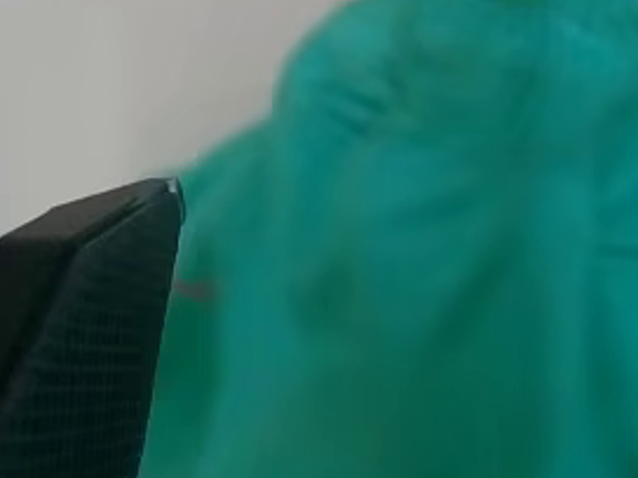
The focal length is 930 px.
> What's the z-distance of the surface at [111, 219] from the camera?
about 0.089 m
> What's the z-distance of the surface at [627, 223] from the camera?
about 0.187 m
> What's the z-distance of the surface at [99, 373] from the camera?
about 0.083 m
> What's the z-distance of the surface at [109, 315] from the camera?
about 0.085 m
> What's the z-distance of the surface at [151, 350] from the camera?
about 0.099 m
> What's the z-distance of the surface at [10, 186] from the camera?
about 0.259 m
